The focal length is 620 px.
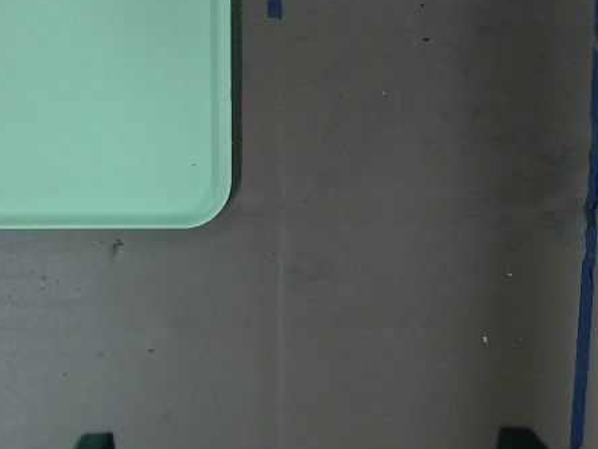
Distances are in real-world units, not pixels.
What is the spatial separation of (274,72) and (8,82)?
18.7 cm

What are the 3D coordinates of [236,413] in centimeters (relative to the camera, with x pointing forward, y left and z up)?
(47.0, 4.7, -14.3)

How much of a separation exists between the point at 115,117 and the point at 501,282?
1.013 ft

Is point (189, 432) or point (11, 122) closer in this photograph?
point (11, 122)

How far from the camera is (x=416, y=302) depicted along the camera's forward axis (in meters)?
0.472

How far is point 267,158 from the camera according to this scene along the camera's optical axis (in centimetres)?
44.9

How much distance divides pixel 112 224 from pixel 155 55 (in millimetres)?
124

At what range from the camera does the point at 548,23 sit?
455 mm

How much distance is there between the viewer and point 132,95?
0.435 metres

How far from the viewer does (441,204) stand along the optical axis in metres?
0.464

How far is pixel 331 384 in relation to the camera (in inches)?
18.68

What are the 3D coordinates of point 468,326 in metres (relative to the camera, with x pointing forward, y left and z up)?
(0.478, -0.127, -0.077)

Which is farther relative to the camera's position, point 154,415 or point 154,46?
point 154,415

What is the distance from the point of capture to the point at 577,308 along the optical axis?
0.484m

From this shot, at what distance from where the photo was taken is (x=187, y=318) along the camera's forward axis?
45.8 cm

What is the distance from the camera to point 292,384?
47.2cm

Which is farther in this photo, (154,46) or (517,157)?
(517,157)

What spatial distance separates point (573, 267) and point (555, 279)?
0.016 meters

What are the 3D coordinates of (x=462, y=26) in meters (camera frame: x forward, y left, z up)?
(0.450, -0.116, 0.141)

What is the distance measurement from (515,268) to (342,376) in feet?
0.499

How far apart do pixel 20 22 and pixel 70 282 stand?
18.7cm
